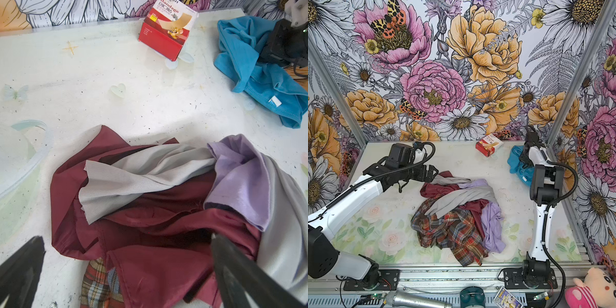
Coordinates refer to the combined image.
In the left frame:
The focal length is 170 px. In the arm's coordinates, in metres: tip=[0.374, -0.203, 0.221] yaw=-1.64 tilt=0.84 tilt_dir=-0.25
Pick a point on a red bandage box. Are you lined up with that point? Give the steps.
Red bandage box: pixel (167, 32)
Where the gripper would land, going straight down: (106, 232)
Error right in the picture ≈ 0.125 m
Error up in the picture ≈ 0.383 m
Picture right, in the arm's axes = (cos(yaw), sin(yaw)) = (cos(-1.64), sin(-1.64)) = (-0.069, -0.998)
Picture up, in the arm's axes = (-sin(yaw), cos(yaw)) = (0.998, -0.069)
Move = error right × picture right + error up × picture up = 0.125 × (-0.069, -0.998) + 0.383 × (0.998, -0.069) = (0.374, -0.151) m
Target = tip + move = (0.374, -0.203) + (0.374, -0.151) = (0.748, -0.354) m
Length of the move = √(0.374² + (-0.151)²) = 0.403 m
Lined up (within 0.02 m)? 0.403 ≥ 0.02, so no
